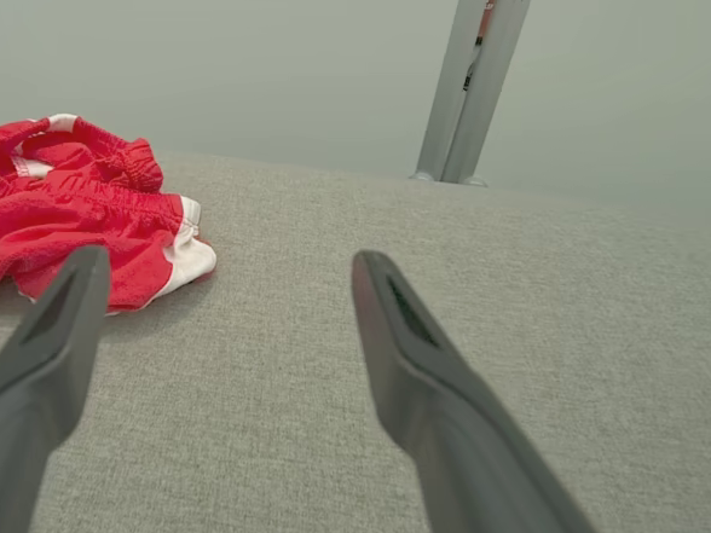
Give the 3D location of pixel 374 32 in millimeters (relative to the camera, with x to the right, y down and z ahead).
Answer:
(22, -275, 700)

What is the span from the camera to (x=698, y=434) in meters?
0.287

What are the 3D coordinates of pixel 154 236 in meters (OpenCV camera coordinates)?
(-0.100, -0.015, 0.286)

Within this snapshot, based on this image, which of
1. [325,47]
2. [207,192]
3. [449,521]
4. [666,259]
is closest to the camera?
[449,521]

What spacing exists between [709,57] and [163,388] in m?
0.763

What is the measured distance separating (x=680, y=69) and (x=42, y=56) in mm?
762

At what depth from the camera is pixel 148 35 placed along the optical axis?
66.6 cm

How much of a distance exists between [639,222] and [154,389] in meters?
0.364

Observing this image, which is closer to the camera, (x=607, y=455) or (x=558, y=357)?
(x=607, y=455)

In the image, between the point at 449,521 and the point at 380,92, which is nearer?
the point at 449,521

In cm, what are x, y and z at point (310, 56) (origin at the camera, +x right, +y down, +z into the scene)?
(-5.2, -25.3, 70.6)

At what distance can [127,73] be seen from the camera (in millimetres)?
687

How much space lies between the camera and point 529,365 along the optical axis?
301mm

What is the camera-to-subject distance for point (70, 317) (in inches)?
3.18

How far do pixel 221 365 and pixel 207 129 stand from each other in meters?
0.543

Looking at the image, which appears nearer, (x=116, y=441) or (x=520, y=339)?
(x=116, y=441)

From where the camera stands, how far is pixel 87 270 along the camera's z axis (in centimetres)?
9.0

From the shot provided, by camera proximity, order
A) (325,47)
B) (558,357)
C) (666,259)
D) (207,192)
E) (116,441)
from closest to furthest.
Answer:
(116,441) → (558,357) → (207,192) → (666,259) → (325,47)

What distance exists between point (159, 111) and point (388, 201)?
42.4 cm

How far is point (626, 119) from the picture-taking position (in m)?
0.794

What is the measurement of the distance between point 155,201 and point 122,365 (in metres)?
0.093

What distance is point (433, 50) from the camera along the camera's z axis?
2.364ft

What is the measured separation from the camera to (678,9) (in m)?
0.726
